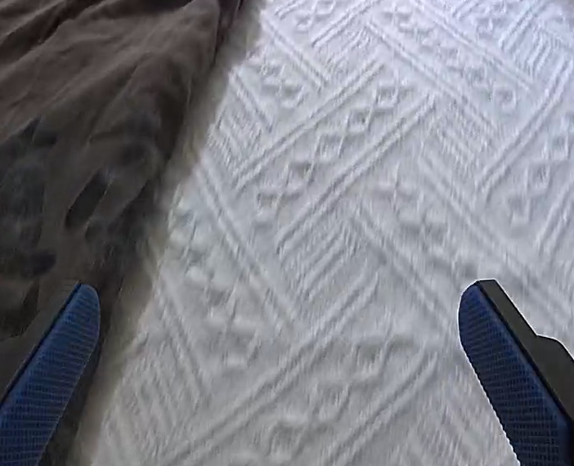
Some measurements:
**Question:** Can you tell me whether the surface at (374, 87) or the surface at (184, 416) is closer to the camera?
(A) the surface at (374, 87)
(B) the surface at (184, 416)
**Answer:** B

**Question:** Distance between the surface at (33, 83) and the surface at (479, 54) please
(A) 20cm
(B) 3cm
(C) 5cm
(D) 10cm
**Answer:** A

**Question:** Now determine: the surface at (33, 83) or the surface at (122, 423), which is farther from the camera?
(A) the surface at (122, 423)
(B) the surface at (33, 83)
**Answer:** B

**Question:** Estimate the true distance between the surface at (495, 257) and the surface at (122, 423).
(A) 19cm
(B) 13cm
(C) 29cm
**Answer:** B

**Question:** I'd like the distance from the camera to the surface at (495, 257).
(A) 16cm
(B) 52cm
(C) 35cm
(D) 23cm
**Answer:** A

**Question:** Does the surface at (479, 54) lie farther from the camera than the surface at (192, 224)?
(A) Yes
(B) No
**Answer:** A

